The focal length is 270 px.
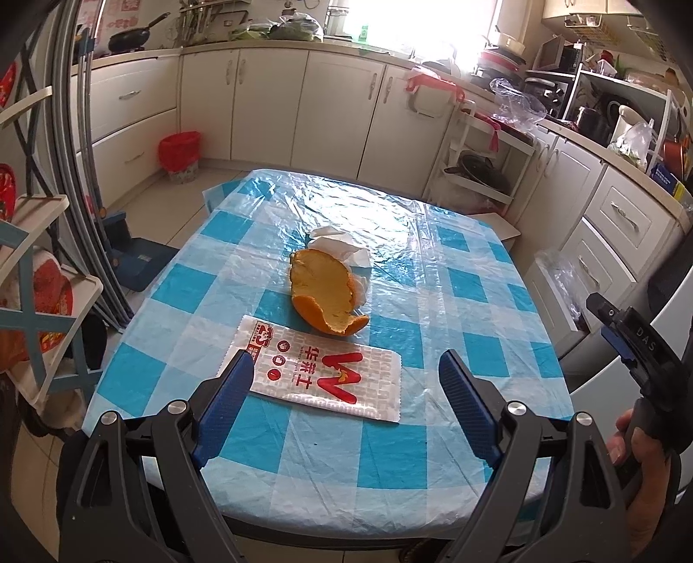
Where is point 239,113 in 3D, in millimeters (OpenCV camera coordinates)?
(-547, -876, 1112)

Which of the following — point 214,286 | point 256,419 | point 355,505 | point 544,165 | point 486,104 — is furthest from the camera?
point 486,104

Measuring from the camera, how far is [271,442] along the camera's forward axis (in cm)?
16.0

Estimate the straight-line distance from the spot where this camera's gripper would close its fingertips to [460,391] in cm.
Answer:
6.1

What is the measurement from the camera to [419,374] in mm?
227

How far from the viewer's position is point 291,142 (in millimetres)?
1226

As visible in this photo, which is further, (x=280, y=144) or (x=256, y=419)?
(x=280, y=144)

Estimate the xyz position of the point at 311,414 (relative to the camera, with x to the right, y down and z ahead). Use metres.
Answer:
(-0.025, 0.100, 0.183)

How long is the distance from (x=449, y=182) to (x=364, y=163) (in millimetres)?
454

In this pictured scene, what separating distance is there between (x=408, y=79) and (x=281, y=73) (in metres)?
0.600

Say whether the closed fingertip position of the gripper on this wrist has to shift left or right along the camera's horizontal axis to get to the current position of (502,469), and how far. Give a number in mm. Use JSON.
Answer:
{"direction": "right", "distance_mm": 39}

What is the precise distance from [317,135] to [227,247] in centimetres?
113.2

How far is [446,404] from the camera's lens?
20.7 centimetres

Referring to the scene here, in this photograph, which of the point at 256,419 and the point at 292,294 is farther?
the point at 292,294

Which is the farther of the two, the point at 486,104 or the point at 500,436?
the point at 486,104

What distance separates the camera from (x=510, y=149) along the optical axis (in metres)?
1.044

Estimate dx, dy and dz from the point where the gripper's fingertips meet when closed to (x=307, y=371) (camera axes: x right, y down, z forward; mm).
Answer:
(-30, 38, 77)

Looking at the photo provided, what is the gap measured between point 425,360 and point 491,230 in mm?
377

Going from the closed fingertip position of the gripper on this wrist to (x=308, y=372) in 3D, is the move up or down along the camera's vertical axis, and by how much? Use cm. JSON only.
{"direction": "down", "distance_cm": 3.9}

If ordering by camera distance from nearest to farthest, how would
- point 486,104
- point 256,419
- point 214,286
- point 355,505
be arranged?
point 355,505 → point 256,419 → point 214,286 → point 486,104

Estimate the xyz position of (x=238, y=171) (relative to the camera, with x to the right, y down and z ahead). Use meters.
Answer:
(-0.607, -0.631, 1.348)

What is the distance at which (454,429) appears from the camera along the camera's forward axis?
0.189 metres

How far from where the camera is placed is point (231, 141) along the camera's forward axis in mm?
1221

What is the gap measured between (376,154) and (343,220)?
3.350ft

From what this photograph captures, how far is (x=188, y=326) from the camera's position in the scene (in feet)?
0.688

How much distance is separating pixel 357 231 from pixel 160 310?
272 millimetres

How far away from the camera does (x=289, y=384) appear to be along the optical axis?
0.639 ft
